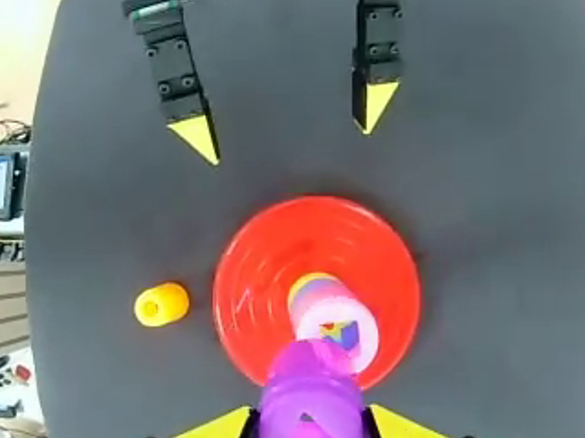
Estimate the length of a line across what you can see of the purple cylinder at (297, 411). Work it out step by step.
True span ≈ 2.8 cm
Edges: (261, 411), (362, 411)
Apparent span = 362 - 261 = 101 px
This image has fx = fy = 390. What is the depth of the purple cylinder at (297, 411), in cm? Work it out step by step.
Depth = focal length * true span / apparent span = 390 * 2.8 / 101 = 10.8 cm
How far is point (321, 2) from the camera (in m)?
0.315
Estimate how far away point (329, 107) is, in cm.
32.1
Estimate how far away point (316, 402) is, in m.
0.100
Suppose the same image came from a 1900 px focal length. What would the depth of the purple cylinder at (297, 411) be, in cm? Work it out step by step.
Depth = focal length * true span / apparent span = 1900 * 2.8 / 101 = 52.7 cm
